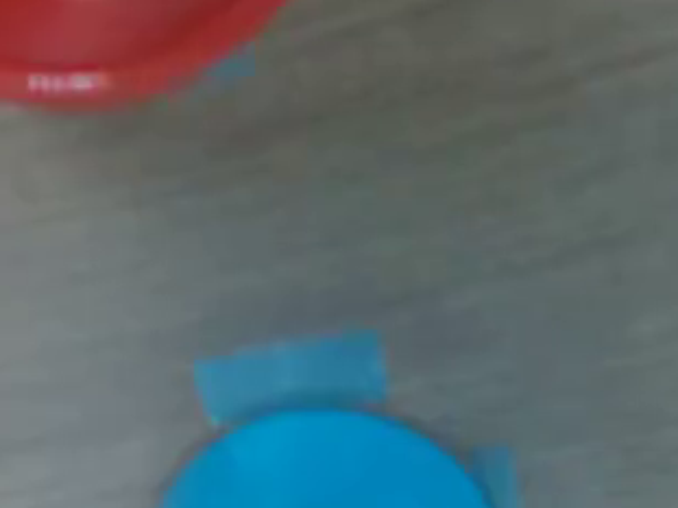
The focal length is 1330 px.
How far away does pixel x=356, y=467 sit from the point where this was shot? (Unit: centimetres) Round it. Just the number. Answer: 28
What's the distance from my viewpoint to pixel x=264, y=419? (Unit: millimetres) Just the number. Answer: 311
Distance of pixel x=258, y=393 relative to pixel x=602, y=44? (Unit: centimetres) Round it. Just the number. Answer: 11
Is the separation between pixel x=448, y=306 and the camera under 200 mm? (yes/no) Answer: no
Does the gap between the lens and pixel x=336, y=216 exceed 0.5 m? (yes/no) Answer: no
